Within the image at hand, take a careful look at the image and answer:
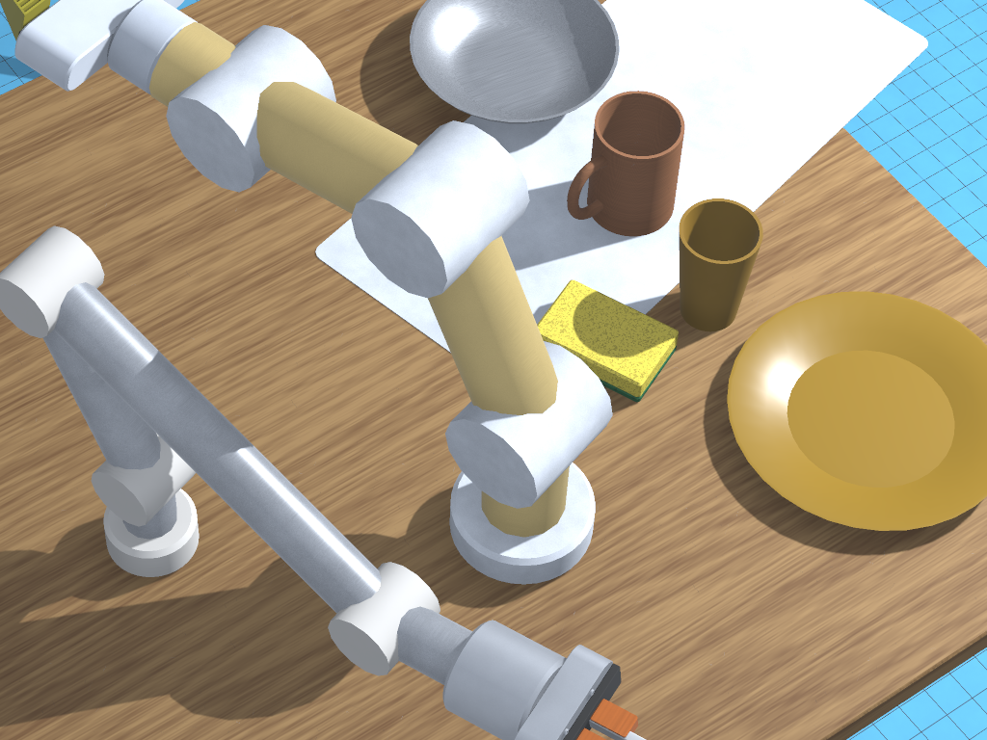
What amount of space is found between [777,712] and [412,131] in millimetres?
638

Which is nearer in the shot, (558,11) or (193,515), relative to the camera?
(193,515)

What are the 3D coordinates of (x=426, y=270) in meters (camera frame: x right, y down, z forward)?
(-0.046, -0.069, 1.888)

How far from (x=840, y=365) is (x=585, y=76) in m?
0.367

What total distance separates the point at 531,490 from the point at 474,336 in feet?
0.430

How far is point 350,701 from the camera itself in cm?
204.8

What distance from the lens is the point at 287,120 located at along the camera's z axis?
1.965m

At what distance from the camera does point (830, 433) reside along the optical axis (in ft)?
7.231

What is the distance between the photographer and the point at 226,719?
2036 millimetres

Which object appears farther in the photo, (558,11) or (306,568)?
(558,11)

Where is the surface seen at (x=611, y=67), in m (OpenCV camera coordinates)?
(0.103, -0.265, 2.386)

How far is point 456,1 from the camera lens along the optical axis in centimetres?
244.3

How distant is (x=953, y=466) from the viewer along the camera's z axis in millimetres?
2184

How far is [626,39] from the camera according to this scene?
2456mm

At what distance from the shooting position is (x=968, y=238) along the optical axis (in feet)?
11.173

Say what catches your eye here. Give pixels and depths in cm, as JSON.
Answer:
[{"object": "mug", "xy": [631, 165], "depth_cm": 224.7}, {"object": "bowl", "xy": [515, 55], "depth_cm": 243.4}]

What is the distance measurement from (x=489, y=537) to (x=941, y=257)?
1.634 ft

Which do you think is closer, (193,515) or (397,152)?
(397,152)
